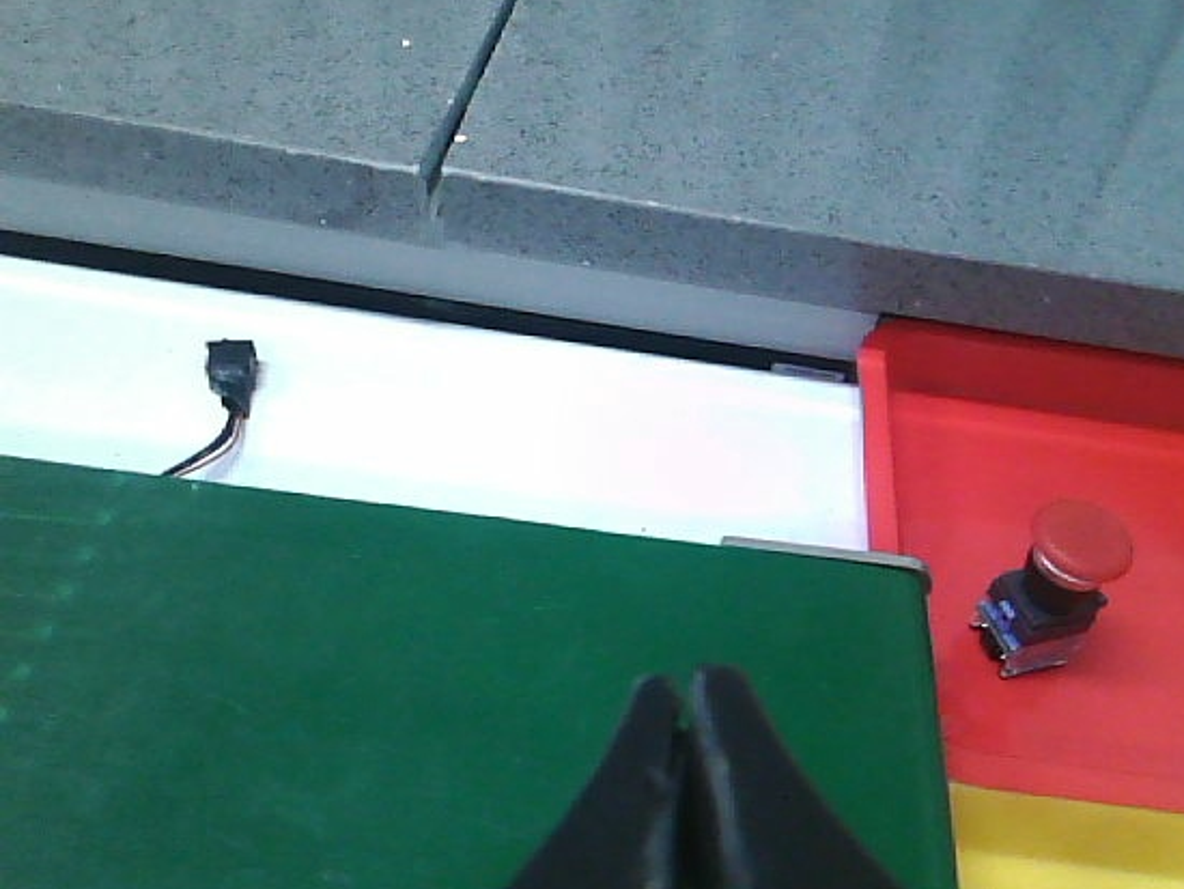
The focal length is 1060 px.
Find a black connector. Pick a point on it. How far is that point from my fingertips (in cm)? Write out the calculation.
Where the fingertips would meet: at (709, 756), depth: about 11.7 cm
Black connector: at (231, 360), depth: about 49.2 cm
Forward = object depth - fingertip depth = 49.2 - 11.7 = 37.5 cm
Right of the fingertips: about -21.1 cm
Down from the fingertips: about -8.0 cm
Straight-line distance = sqrt(forward^2 + right^2 + down^2) = sqrt(37.5^2 + (-21.1)^2 + (-8.0)^2) = 43.8 cm
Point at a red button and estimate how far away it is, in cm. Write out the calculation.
Position in the image: (1083, 549)
Edges: (1034, 544), (1131, 544)
Span in pixels = 1131 - 1034 = 97 px
Physical span: about 3.6 cm
Distance = focal length * physical span / span in pixels = 1060 * 3.6 / 97 = 39.3 cm
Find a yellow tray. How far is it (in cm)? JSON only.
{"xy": [1060, 872], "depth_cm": 38.8}
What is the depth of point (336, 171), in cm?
47.8
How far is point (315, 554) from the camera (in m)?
0.362
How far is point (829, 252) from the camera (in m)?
0.489
